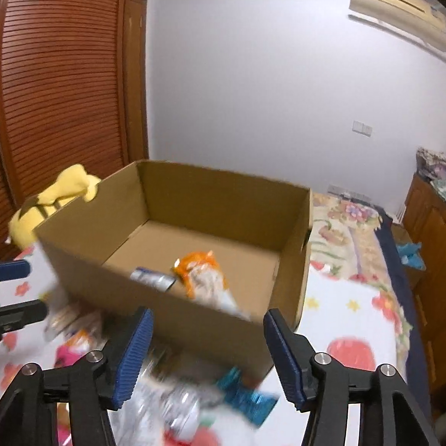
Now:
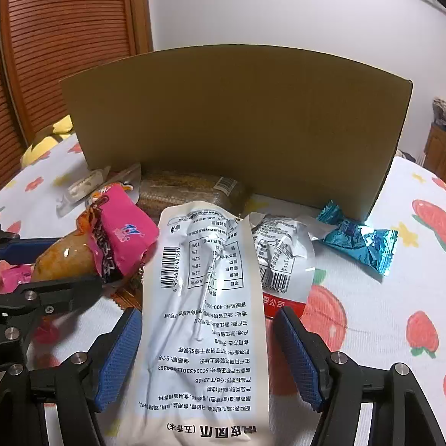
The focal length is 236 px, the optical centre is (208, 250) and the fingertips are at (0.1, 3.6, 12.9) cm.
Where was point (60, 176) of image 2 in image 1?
[43, 290]
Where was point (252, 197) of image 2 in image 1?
[180, 355]
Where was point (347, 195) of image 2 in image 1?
[248, 363]
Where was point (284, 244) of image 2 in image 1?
[184, 408]
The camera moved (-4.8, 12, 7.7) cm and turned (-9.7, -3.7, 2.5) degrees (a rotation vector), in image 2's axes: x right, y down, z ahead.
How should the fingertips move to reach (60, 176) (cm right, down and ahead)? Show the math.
Match in image 1: (43, 290)
Lens distortion: too large to triangulate
Depth ≈ 25.6 cm
Right of the camera ≈ -19.6 cm
Down from the camera ≈ -9.8 cm
Offset = (right, down, depth) - fingertips = (-19.6, -9.8, 25.6) - (0.1, 3.6, 12.9) = (-19.7, -13.4, 12.7) cm
Between the fingers? no
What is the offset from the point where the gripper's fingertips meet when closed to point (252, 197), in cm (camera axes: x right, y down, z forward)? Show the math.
Match in image 1: (180, 355)
Lens distortion: too large to triangulate
Depth ≈ 18.7 cm
Right of the camera ≈ 3.6 cm
Down from the camera ≈ -4.4 cm
Offset = (right, down, depth) - fingertips = (3.6, -4.4, 18.7) - (0.1, 3.6, 12.9) = (3.5, -8.0, 5.8) cm
Between the fingers? no
